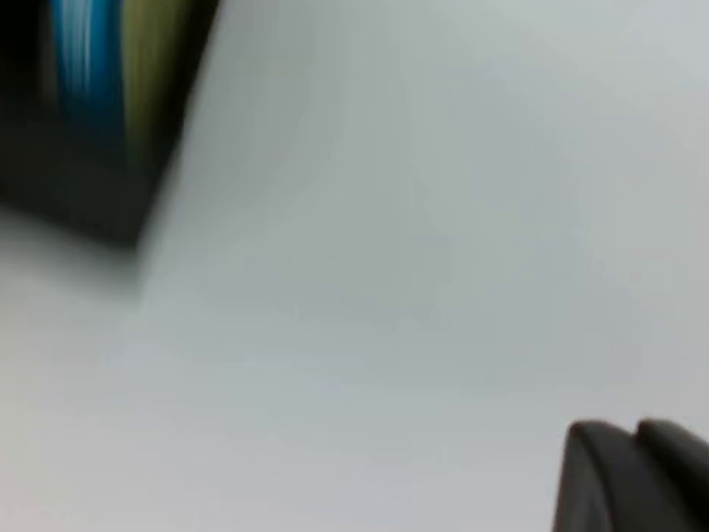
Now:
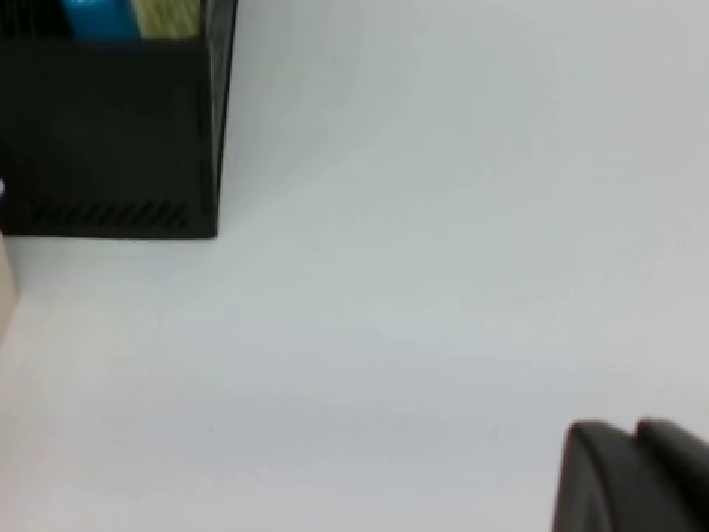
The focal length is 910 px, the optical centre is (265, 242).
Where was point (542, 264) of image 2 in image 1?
[410, 403]
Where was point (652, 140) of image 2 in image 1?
[541, 292]
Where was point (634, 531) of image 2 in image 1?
on the gripper
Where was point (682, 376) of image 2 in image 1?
out of view
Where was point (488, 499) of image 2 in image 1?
out of view
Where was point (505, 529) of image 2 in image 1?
out of view
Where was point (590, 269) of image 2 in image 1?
[446, 418]
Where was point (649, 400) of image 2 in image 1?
out of view
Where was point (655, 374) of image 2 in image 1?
out of view
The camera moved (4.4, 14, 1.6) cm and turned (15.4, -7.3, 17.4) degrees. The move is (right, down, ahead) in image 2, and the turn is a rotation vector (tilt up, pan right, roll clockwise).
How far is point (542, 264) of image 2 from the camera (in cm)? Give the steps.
Same point in image 1: (410, 403)
Lens distortion: small
Without the rotation = (410, 403) rotated by (-15.4, 7.3, -17.4) degrees = (635, 603)
Disparity in y = 603 - 264 = 339 px
Pixels from centre = 603 - 242 = 361 px
Depth = (focal length * move down - pixels from centre * move ahead) / disparity = (910 * 14 - 361 * 1.6) / 339 = (12740 - 577.6) / 339 = 12162.4 / 339 = 35.9 cm
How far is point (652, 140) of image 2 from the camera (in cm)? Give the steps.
Same point in image 1: (541, 292)
Lens distortion: small
Without the rotation = (541, 292) rotated by (-15.4, 7.3, -17.4) degrees = (728, 438)
Disparity in y = 438 - 140 = 298 px
Pixels from centre = 438 - 242 = 196 px
Depth = (focal length * move down - pixels from centre * move ahead) / disparity = (910 * 14 - 196 * 1.6) / 298 = (12740 - 313.6) / 298 = 12426.4 / 298 = 41.7 cm
